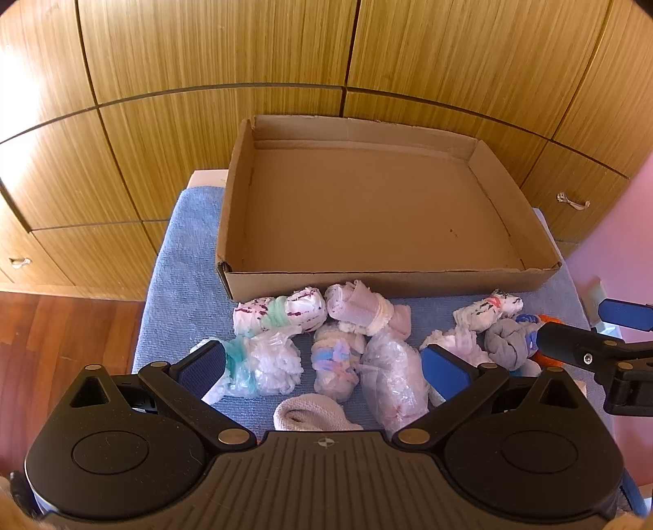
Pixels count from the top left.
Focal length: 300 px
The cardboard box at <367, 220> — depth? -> The distance from the camera to the cardboard box at <367, 220> comes out to 294 mm.
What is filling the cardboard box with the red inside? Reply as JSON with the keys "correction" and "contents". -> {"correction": "The inside of the box is brown, not red.", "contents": "nothing; the box looks empty"}
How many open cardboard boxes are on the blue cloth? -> There is one open cardboard box on the blue cloth.
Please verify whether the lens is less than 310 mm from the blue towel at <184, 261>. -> yes
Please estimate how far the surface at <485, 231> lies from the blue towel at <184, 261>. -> The estimated distance from the blue towel at <184, 261> to the surface at <485, 231> is 315 mm.
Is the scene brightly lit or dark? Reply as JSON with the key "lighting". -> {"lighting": "brightly lit"}
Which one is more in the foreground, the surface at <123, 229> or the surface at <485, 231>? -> Of the surface at <123, 229> and the surface at <485, 231>, nearest the camera position is the surface at <485, 231>.
